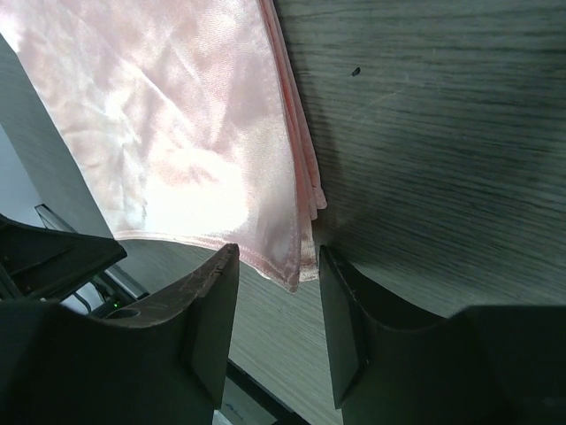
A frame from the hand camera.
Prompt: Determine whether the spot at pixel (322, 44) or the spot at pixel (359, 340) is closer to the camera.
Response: spot at pixel (359, 340)

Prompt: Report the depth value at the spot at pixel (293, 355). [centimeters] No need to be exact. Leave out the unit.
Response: 22

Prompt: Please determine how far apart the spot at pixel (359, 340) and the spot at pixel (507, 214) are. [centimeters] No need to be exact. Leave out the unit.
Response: 6

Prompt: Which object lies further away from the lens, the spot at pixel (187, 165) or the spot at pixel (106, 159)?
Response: spot at pixel (106, 159)

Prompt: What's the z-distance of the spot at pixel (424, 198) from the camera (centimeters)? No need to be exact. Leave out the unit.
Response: 11

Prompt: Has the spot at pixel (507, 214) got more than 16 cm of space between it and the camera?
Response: Nope

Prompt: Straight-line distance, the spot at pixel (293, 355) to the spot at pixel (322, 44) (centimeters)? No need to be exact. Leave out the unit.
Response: 18

